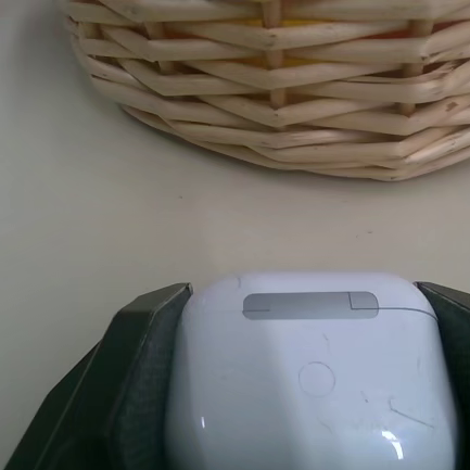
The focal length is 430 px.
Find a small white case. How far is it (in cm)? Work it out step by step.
Location: (310, 391)
Endpoints: (169, 397), (450, 390)
Size in the image = sqrt((450 - 169)^2 + (397 - 390)^2) = 281 px
Actual size: about 4.9 cm
Distance = focal length * actual size / size in the image = 430 * 4.9 / 281 = 7.5 cm
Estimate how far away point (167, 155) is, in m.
0.140
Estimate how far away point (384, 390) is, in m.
0.073
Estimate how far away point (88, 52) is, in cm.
13.0
